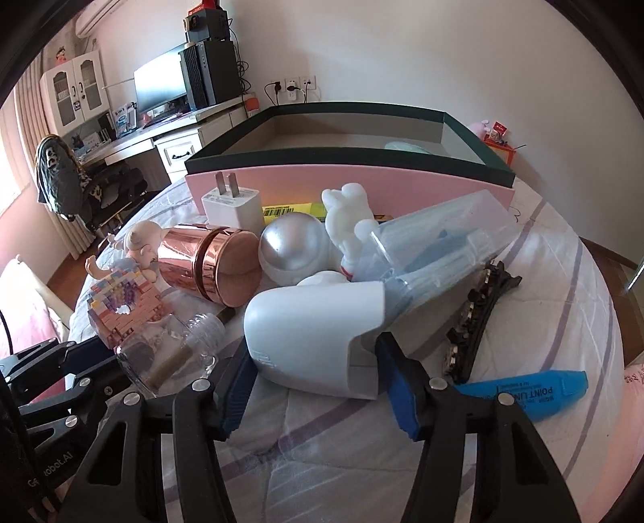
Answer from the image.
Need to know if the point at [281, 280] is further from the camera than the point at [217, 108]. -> no
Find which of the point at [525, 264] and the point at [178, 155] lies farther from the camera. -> the point at [178, 155]
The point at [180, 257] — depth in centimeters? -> about 12.4 centimeters
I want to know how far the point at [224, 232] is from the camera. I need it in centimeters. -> about 12.9 centimeters
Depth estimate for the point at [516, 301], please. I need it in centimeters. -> about 12.5 centimeters
